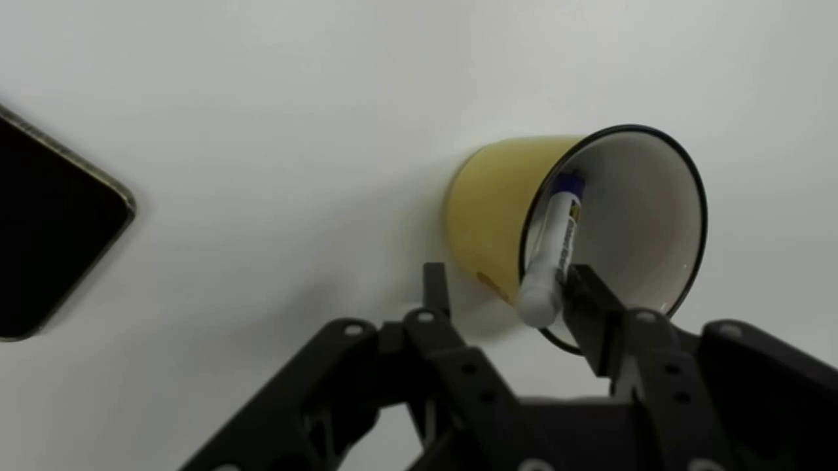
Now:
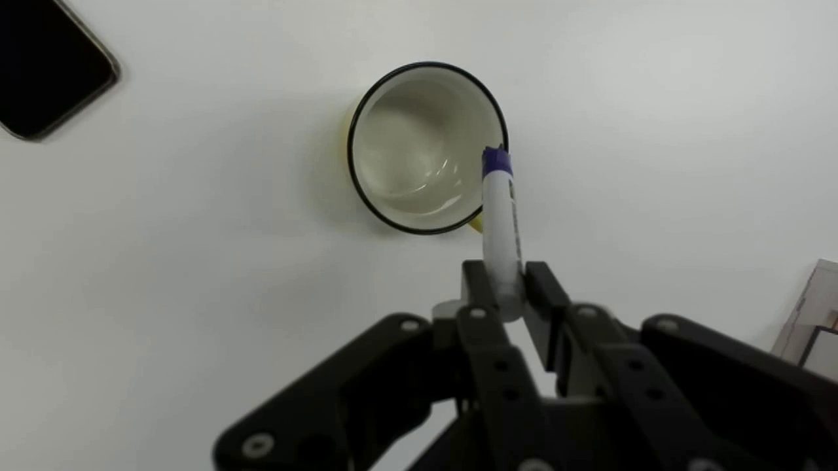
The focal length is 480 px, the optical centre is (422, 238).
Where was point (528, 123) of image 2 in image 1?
hidden
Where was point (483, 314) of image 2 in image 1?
on the gripper
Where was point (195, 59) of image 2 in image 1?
[236, 158]
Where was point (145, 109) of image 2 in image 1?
[181, 245]
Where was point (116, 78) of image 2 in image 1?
[134, 215]
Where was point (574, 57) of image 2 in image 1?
[678, 45]
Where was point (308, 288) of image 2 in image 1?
hidden
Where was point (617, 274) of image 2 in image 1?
[738, 281]
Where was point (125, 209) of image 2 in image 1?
[180, 386]
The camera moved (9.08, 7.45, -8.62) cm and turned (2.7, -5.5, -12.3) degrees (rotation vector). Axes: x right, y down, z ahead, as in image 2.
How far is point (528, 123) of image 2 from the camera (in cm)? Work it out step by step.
Same point in image 1: hidden, so can't triangulate
Depth by eye ≈ 37.7 cm
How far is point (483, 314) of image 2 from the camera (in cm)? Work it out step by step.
Same point in image 1: it moves with the camera, so can't triangulate
Depth by eye ≈ 12.7 cm
